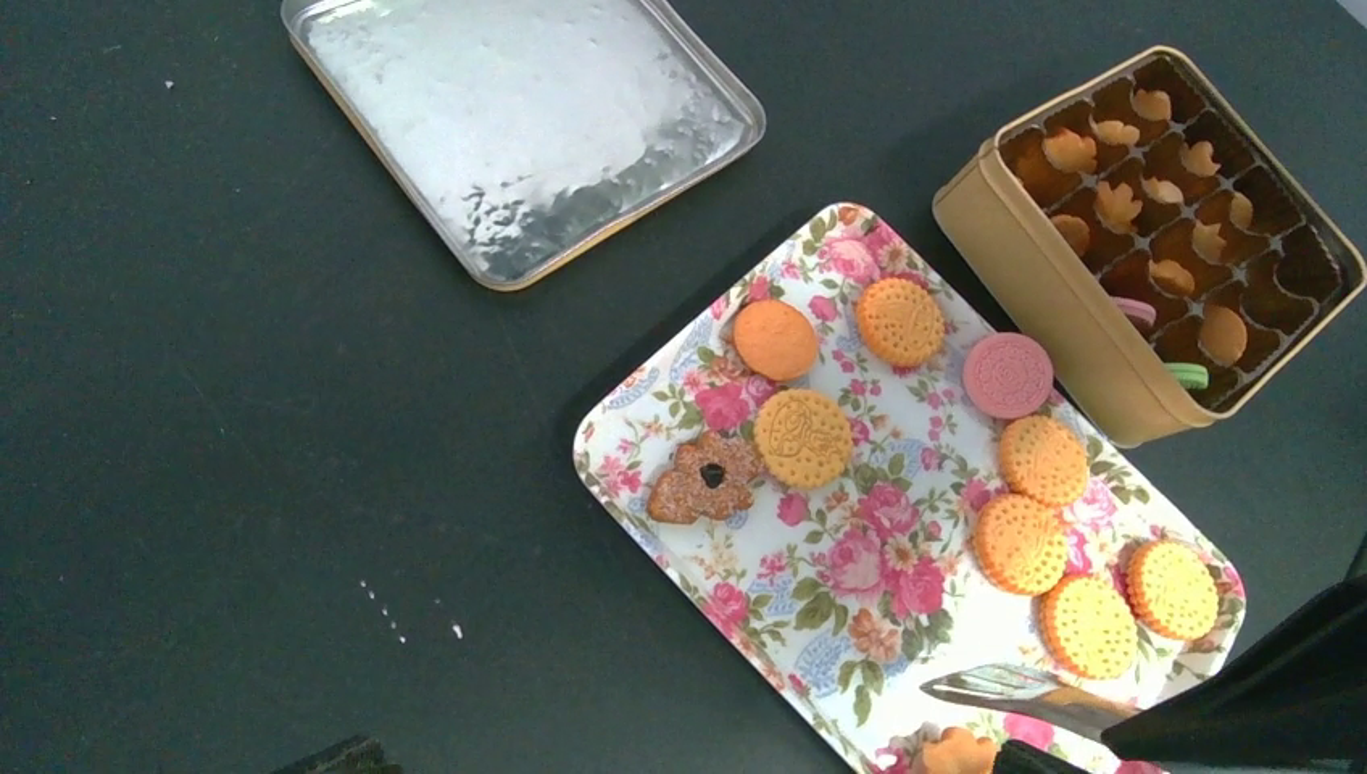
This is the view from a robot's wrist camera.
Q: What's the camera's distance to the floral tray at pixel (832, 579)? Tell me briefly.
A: The floral tray at pixel (832, 579) has a depth from the camera of 31.6 centimetres.
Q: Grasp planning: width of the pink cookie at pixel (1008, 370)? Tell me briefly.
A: The width across the pink cookie at pixel (1008, 370) works out to 4.5 centimetres.
